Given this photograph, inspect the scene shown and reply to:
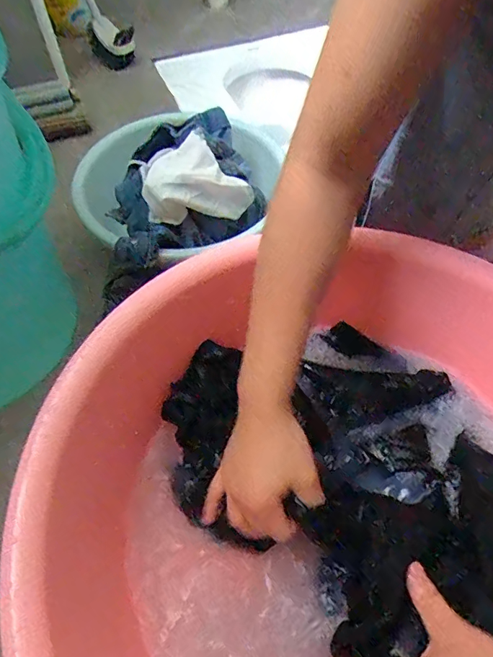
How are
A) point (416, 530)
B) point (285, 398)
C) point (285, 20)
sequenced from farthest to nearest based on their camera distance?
point (285, 20) > point (416, 530) > point (285, 398)

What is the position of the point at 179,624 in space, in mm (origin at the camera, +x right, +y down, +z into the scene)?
(-57, 250, 381)

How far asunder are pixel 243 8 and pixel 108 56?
42.5 centimetres

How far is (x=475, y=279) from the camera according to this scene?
418 mm

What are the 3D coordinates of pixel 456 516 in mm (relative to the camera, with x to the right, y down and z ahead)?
(186, 166, 400)

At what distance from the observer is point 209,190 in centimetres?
51.2

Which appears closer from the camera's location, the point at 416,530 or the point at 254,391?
the point at 254,391

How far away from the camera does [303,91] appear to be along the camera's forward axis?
1099 millimetres

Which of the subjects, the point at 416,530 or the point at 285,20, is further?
the point at 285,20

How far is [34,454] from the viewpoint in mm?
315

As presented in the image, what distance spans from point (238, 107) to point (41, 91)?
423 mm

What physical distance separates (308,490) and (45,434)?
0.663 feet

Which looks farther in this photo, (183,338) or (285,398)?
(183,338)

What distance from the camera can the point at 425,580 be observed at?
331mm

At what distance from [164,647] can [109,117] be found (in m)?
0.92

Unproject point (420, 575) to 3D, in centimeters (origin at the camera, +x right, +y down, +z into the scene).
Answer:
(12.9, 18.3, 33.5)

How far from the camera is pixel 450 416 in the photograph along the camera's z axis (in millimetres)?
462

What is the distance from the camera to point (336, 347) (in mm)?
500

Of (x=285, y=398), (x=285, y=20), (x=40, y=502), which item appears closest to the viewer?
(x=40, y=502)

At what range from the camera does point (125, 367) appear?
395 millimetres

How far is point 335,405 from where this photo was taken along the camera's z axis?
1.547 ft

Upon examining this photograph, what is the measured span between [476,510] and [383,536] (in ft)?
0.28

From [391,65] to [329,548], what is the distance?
38.6 centimetres
